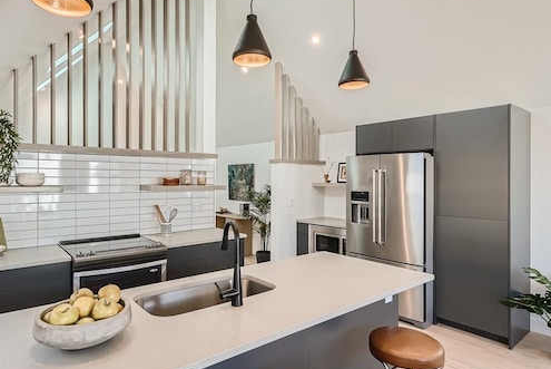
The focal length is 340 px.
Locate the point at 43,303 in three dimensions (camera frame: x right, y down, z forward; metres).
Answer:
(-1.70, 0.87, 2.42)

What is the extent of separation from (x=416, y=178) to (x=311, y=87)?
1.95 metres

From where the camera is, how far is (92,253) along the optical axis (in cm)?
263

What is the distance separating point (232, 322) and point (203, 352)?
0.26 meters

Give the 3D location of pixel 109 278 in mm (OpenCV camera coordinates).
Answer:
(-1307, 734, 2628)

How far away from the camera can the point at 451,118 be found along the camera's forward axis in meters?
3.71

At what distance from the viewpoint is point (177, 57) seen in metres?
3.85

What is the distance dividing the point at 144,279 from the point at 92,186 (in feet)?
3.46

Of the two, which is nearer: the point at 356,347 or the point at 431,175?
the point at 356,347

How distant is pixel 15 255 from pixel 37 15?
5.82ft

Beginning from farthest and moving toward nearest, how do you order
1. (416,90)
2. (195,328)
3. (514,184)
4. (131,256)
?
(416,90) > (514,184) > (131,256) > (195,328)

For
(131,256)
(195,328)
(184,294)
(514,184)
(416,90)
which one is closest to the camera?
(195,328)

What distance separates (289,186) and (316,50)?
189 cm

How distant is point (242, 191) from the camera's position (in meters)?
6.99

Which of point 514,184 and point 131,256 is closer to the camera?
point 131,256

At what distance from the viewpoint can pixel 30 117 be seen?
9.74ft

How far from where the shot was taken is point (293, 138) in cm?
515

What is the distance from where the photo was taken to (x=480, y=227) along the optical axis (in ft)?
11.6

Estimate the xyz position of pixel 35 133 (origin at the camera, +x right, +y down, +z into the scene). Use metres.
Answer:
(-2.10, -0.45, 2.83)

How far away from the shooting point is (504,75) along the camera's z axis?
3.42 m

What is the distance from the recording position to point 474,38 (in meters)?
3.28

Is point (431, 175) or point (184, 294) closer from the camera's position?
point (184, 294)

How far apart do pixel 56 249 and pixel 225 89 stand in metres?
3.94
